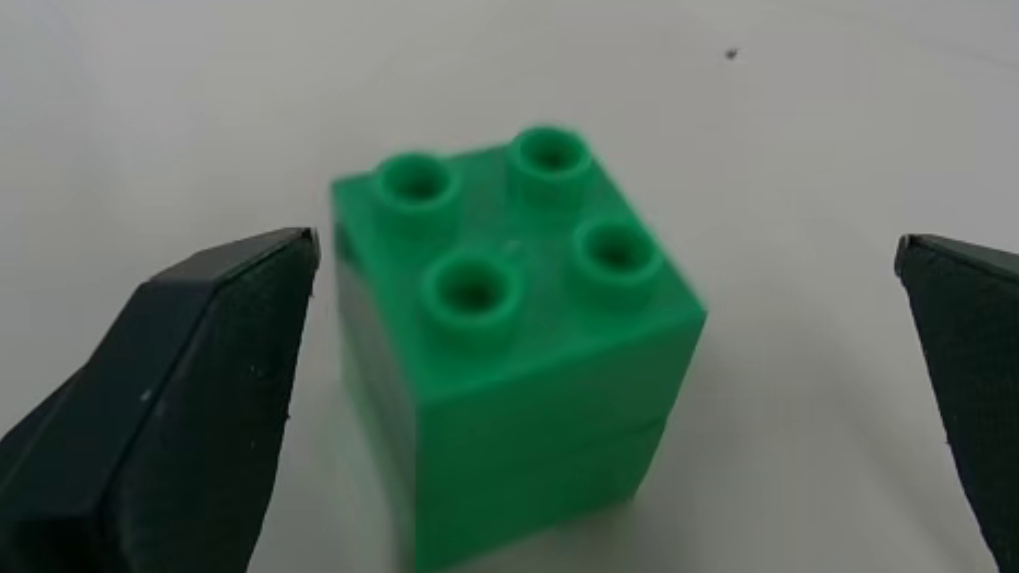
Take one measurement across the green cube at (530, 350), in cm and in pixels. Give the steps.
Physical span ≈ 4.8 cm
Edge pixels: (468, 152), (583, 515)
Span in the image = √((583 - 468)² + (515 - 152)²) = 381 px
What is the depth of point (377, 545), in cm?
10.5
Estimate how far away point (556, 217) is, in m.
0.099
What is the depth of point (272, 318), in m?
0.085
